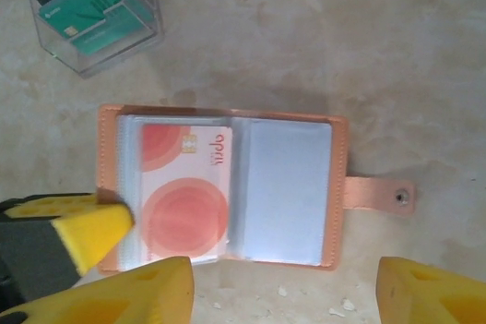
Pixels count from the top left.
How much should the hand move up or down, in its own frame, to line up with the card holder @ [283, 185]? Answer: down: 0.054 m
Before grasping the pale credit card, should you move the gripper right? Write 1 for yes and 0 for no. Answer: 0
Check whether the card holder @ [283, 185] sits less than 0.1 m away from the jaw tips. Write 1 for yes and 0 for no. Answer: 0
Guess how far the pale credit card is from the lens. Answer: 0.218 m
